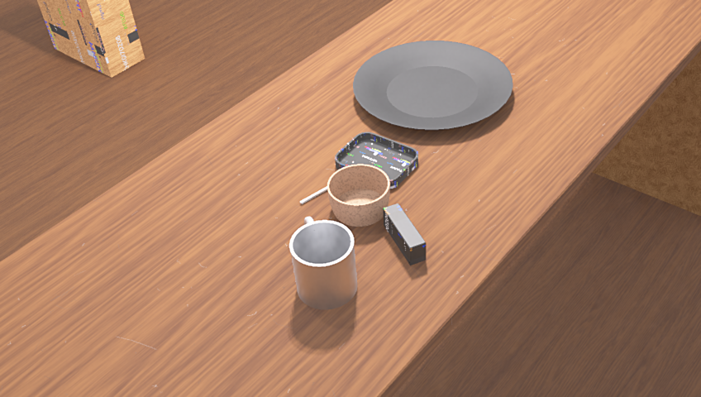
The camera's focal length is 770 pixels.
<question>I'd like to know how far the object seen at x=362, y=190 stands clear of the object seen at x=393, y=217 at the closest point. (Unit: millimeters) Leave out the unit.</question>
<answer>7</answer>
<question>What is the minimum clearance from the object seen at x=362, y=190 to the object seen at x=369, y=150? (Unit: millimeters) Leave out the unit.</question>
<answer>9</answer>
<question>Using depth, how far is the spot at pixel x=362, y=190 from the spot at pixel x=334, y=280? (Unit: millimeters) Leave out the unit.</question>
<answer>220</answer>
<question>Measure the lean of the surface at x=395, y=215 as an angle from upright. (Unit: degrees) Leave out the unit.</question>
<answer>89</answer>
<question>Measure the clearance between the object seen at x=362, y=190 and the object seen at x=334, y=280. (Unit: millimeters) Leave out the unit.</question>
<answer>54</answer>
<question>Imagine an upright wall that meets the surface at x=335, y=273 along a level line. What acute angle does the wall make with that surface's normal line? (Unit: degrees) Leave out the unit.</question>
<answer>90</answer>
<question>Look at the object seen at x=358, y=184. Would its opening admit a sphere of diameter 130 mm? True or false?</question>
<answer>False.</answer>
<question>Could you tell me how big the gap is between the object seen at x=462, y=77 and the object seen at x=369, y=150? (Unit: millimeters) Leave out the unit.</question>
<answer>28</answer>
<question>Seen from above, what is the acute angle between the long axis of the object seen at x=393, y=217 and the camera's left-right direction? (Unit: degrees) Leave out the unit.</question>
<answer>68</answer>
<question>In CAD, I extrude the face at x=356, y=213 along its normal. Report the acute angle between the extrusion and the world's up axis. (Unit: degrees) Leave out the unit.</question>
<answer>86</answer>
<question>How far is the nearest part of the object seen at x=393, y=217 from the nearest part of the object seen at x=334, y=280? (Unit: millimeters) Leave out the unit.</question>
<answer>72</answer>
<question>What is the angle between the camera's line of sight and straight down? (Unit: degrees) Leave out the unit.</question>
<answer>48</answer>
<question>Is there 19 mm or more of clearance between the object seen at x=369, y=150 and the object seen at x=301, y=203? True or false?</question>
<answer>True.</answer>
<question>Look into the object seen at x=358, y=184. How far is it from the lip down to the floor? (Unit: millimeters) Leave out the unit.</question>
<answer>40</answer>
